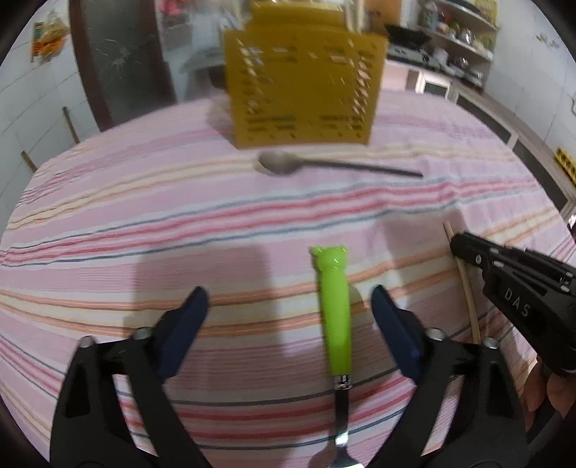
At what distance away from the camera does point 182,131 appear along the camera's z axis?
0.828 feet

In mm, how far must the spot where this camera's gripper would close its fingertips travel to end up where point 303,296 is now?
12

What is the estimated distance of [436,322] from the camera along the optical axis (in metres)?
0.116

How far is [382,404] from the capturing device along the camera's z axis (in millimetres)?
90

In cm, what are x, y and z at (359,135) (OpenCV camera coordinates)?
(8.2, -10.8, 23.0)

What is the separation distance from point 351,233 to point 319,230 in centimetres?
2.4

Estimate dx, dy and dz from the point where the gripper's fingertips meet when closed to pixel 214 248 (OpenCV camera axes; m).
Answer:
(-0.052, -0.021, 0.021)

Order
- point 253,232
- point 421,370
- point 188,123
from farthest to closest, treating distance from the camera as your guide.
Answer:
point 188,123 > point 253,232 > point 421,370

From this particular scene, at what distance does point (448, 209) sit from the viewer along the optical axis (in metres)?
0.174

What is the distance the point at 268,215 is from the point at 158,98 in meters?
1.551

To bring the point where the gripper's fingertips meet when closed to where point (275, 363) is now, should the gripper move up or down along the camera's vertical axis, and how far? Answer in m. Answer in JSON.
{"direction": "down", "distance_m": 0.040}

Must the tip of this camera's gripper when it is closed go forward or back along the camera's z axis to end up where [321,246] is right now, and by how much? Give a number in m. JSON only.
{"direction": "forward", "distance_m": 0.021}

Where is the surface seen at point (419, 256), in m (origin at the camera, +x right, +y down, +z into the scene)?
(0.099, 0.020, 0.146)

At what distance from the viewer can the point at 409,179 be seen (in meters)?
0.195

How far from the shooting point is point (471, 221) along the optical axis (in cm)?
16.6

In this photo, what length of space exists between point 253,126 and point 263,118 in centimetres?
1.3

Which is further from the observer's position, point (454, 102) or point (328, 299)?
point (454, 102)

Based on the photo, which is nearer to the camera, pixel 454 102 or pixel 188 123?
pixel 188 123

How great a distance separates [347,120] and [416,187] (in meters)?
0.101

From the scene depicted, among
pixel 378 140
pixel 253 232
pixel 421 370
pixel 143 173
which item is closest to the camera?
pixel 421 370

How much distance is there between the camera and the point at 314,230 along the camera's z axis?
0.526 feet

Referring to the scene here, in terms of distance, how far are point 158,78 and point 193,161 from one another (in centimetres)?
141.3

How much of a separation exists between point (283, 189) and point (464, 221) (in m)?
0.179

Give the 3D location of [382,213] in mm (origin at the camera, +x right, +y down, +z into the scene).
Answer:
(76, -13, 169)

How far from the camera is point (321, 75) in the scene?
0.170 metres

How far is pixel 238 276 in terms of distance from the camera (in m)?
0.140

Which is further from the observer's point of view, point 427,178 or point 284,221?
point 427,178
